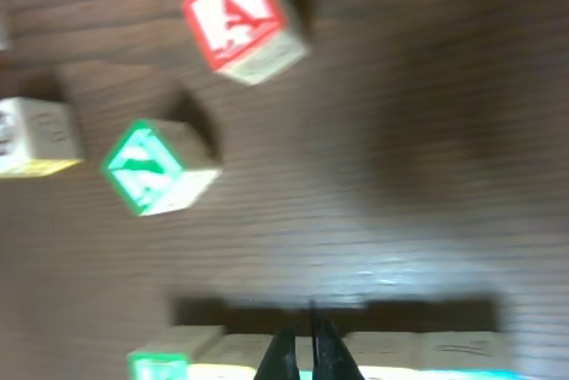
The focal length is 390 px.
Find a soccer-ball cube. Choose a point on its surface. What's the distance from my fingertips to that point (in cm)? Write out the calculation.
Where the fingertips would meet: at (295, 359), depth: about 9.5 cm
Soccer-ball cube: at (159, 168), depth: about 15.3 cm
Forward = object depth - fingertip depth = 15.3 - 9.5 = 5.8 cm
Right of the fingertips: about -5.3 cm
Down from the fingertips: about -5.3 cm
Total distance = sqrt(forward^2 + right^2 + down^2) = sqrt(5.8^2 + (-5.3)^2 + (-5.3)^2) = 9.5 cm
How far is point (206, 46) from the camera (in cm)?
13.9
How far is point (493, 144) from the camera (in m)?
0.141
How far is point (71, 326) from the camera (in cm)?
22.2
